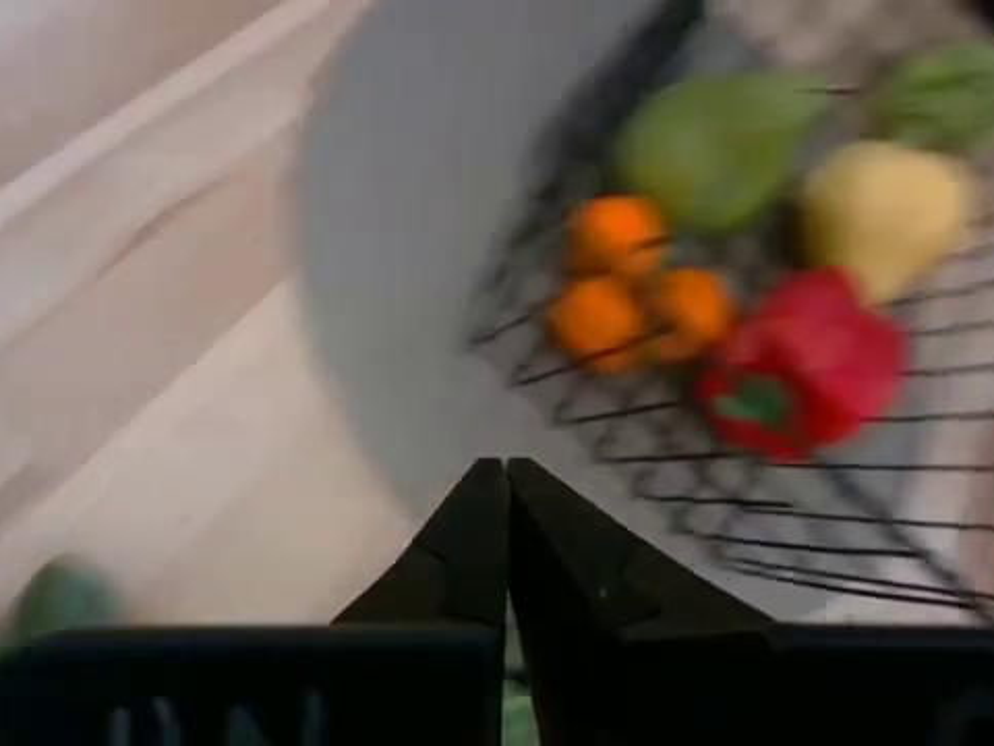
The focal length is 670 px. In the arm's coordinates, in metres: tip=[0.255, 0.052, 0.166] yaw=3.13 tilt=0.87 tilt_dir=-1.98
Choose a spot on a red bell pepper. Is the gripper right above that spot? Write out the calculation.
Red bell pepper: at (804, 374)
Going straight down, the gripper lands at: (277, 603)
Error right in the image ≈ 0.192 m
Error up in the image ≈ 0.090 m
Image right, in the arm's axes = (cos(yaw), sin(yaw)) = (cos(3.13), sin(3.13)) = (-1.000, 0.012)
Image up, in the arm's axes = (-sin(yaw), cos(yaw)) = (-0.012, -1.000)
Move = error right × image right + error up × image up = 0.192 × (-1.000, 0.012) + 0.090 × (-0.012, -1.000) = (-0.193, -0.088) m
Goal = tip + move = (0.255, 0.052) + (-0.193, -0.088) = (0.062, -0.036) m
Length of the move = √((-0.193)² + (-0.088)²) = 0.212 m
Lined up (within 0.02 m)? 0.212 ≥ 0.02, so no
